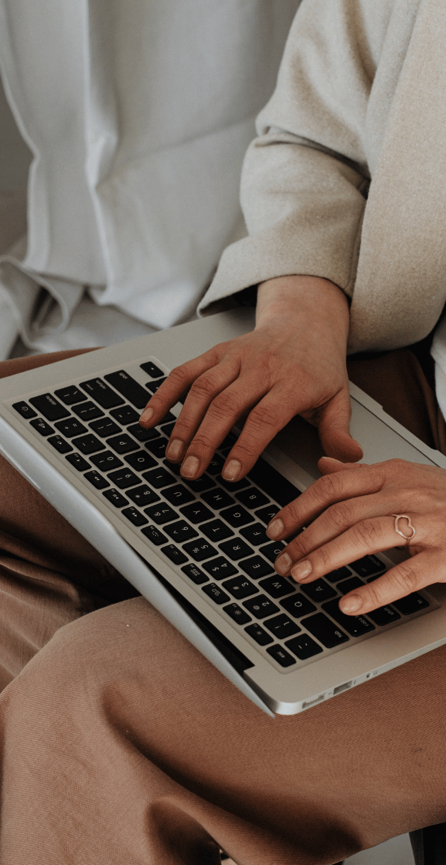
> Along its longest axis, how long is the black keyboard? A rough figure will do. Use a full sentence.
Measured end to end, the black keyboard is approximately 10 inches.
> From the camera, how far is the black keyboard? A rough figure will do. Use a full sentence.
The distance between the lens and the black keyboard is 29 inches.
